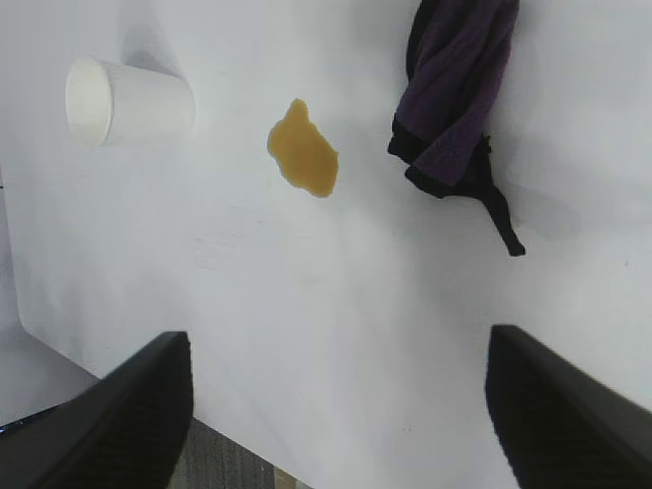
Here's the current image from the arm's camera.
<question>The point at [116, 22] and the point at [603, 276]: which of them is farther from the lens? Use a full sentence.</question>
<answer>Out of the point at [116, 22] and the point at [603, 276], the one further from the camera is the point at [116, 22].</answer>
<question>Straight-line distance, the point at [239, 399] to the point at [116, 22], in cm? Reply in plain English.</question>
<answer>Straight-line distance, the point at [239, 399] to the point at [116, 22]: 37.0 centimeters.</answer>
<question>So how far away from us is the point at [306, 325] in this picture, in cm? Use a full sentence.</question>
<answer>The image puts the point at [306, 325] at a depth of 38.6 centimeters.</answer>
<question>Could you work out the distance between the point at [306, 325] and the point at [47, 354], in cm? Use a full sentence.</question>
<answer>Measured in 3D, the distance from the point at [306, 325] to the point at [47, 354] is 59.6 centimeters.</answer>
<question>Which is the closer of the two, the point at [239, 399] or the point at [496, 138]? Use a full sentence.</question>
<answer>The nearer to the camera, of the point at [239, 399] and the point at [496, 138], is the point at [496, 138].</answer>
<question>In this photo, does the point at [47, 354] lie less than 50 centimeters from the point the shot was taken from?</question>
<answer>no</answer>
